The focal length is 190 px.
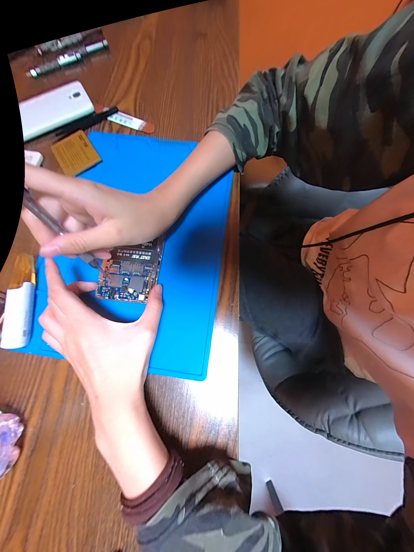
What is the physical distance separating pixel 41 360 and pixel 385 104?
0.43 meters

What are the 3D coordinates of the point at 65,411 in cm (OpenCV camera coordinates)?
(-14.6, 14.0, 19.4)

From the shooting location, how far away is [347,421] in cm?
37.3

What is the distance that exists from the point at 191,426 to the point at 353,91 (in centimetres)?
36.1

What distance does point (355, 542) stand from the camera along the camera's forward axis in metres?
0.19

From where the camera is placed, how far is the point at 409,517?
148 millimetres

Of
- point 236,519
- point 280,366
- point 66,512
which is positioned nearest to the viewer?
point 236,519

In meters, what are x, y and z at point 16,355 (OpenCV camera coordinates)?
(-0.214, 0.089, 0.210)

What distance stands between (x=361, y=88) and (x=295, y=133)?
0.267ft

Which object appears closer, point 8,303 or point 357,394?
point 8,303

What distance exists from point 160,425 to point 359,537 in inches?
9.08

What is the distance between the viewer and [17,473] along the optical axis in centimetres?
18.1

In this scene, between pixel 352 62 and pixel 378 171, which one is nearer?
pixel 352 62

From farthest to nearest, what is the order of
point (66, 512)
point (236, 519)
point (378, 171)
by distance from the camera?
point (378, 171)
point (66, 512)
point (236, 519)

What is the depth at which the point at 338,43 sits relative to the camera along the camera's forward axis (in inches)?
7.54

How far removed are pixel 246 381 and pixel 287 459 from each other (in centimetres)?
32.9

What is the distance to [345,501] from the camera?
2.358 feet

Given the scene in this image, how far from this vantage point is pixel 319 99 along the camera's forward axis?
20.4cm

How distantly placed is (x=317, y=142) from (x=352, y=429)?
50.5cm

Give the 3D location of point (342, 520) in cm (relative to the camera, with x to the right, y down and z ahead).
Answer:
(14.4, 26.0, 20.0)

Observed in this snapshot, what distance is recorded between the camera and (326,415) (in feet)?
1.28

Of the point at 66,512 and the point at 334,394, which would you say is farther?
the point at 334,394

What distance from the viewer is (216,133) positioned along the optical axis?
9.06 inches
